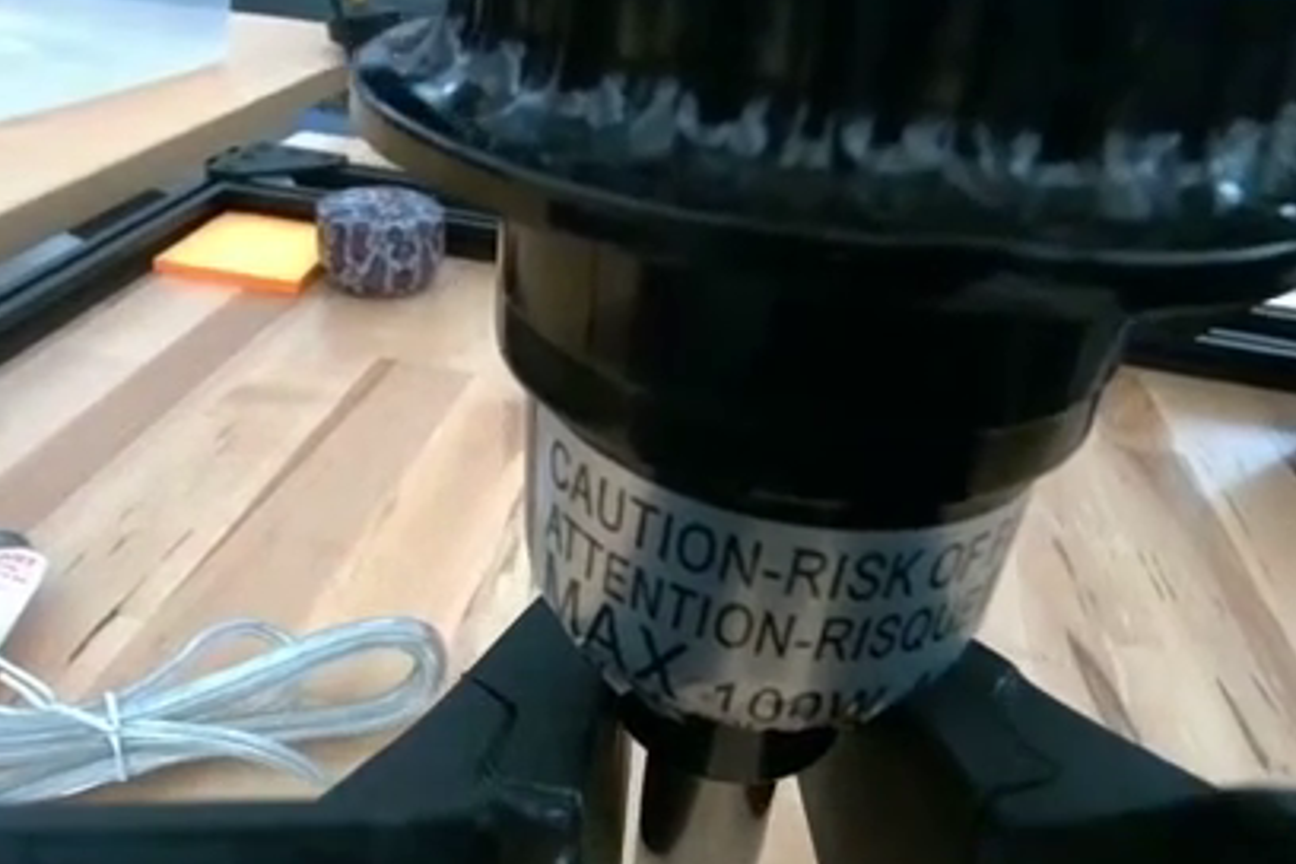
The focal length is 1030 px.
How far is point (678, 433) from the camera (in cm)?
6.0
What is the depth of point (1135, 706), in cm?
26.8
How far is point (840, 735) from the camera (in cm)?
7.8
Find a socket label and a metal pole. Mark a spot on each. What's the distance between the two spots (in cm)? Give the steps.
Socket label: pixel (770, 624), depth ≈ 6.5 cm
Metal pole: pixel (697, 811), depth ≈ 8.0 cm
Difference in the image plane ≈ 1.8 cm
Depth difference = 8.0 − 6.5 = 1.5 cm
Straight-line distance = √(difference in the image plane² + depth difference²) = √(1.8² + 1.5²) = 2.3 cm
